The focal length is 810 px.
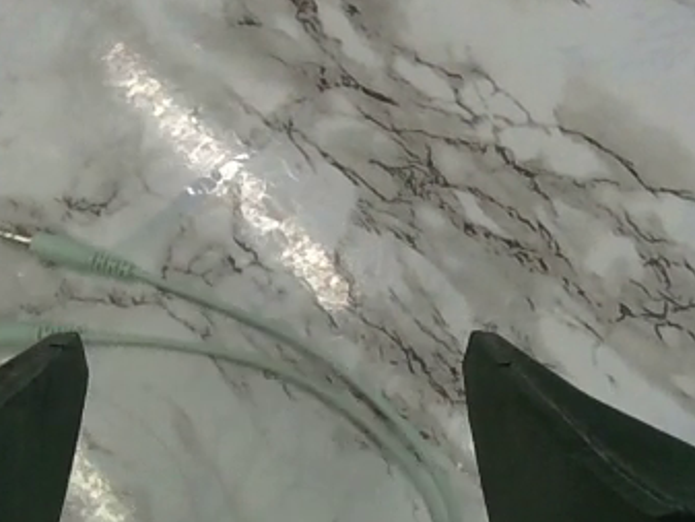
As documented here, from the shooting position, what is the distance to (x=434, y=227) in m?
0.264

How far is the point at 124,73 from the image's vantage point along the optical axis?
275 millimetres

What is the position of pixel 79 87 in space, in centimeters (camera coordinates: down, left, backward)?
(-6.0, 9.3, -27.4)

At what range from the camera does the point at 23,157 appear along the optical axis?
270 millimetres

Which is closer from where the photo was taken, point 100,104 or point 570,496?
point 570,496

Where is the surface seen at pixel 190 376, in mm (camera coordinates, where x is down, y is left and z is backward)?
(37, 50, -256)

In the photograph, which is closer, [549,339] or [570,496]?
[570,496]

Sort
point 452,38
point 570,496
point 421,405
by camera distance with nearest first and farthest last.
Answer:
point 570,496 → point 421,405 → point 452,38

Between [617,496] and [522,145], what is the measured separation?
7.92 inches

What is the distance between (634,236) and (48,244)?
0.626 ft

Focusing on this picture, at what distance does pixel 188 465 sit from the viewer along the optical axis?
0.251 metres

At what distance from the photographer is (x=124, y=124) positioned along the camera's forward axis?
27.2cm

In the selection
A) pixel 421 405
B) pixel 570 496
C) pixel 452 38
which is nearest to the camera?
pixel 570 496

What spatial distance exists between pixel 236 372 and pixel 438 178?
9.1 centimetres

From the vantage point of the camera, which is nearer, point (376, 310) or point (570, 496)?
point (570, 496)

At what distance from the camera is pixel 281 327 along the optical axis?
0.850 ft

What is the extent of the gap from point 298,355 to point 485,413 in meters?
0.127

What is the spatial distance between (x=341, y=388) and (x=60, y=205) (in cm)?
11.2

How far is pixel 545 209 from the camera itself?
26.5cm

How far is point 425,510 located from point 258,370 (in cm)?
6.7

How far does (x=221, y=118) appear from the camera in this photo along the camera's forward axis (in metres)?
0.272

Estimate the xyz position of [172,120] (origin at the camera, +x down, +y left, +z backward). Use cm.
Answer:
(-4.8, 6.0, -27.2)

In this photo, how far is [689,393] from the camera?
25.4 centimetres
